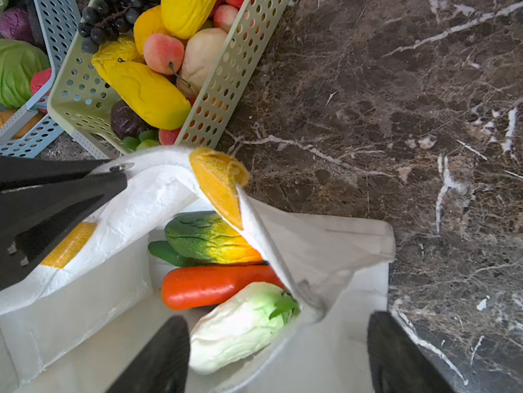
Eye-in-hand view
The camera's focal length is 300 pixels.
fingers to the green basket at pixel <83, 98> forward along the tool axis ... 34.2 cm
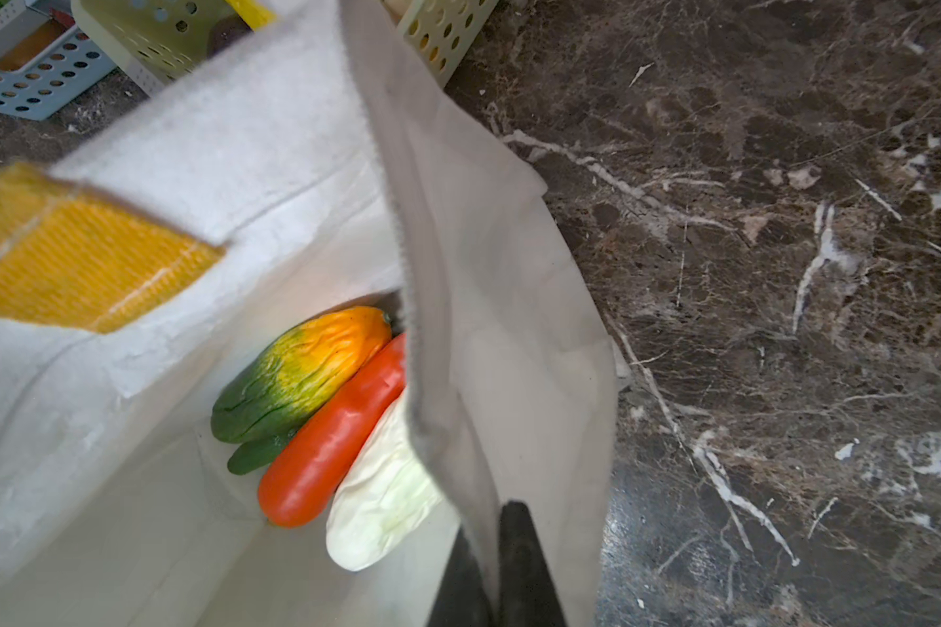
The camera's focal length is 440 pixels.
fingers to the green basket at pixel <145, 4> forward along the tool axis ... 29.2 cm
